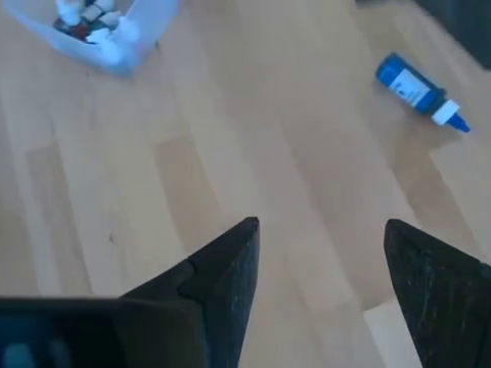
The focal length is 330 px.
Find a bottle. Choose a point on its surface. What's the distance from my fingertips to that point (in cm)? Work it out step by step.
Where the fingertips would meet: at (321, 240), depth ~ 10.9 cm
Bottle: at (426, 97), depth ~ 35.4 cm
Ahead = object depth - fingertip depth = 35.4 - 10.9 = 24.5 cm
Right of the fingertips ~ 13.6 cm
Down from the fingertips ~ -11.1 cm
Total distance = sqrt(ahead**2 + right**2 + down**2) = sqrt(24.5**2 + 13.6**2 + (-11.1)**2) = 30.1 cm
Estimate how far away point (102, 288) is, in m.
0.321
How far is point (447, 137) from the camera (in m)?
0.373
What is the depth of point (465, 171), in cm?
36.2
